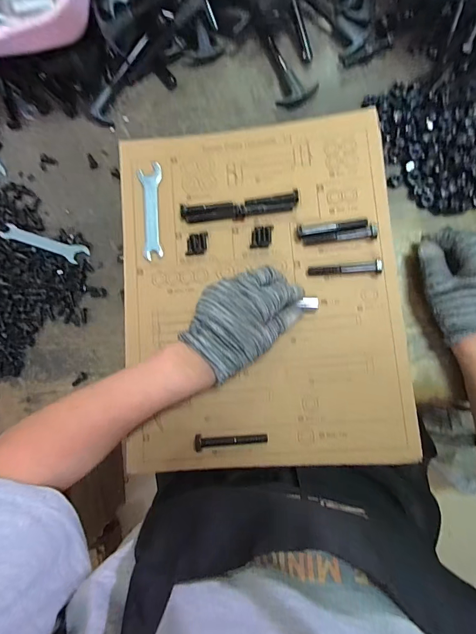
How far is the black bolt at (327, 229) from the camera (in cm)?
37.6
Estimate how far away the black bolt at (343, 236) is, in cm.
37.5
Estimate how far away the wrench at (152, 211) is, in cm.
39.7
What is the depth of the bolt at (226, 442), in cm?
36.3
